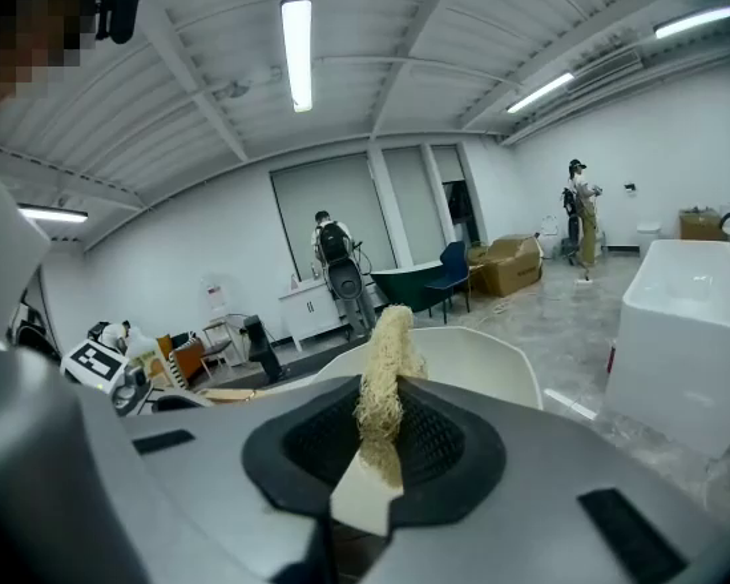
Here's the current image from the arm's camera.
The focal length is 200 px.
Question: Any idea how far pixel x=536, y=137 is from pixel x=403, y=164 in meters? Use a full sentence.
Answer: The distance separating pixel x=536, y=137 and pixel x=403, y=164 is roughly 2.85 m.

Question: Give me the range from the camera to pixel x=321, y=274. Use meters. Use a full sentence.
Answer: Pixel x=321, y=274 sits 2.90 m from the camera.

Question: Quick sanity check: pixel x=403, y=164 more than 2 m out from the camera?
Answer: yes

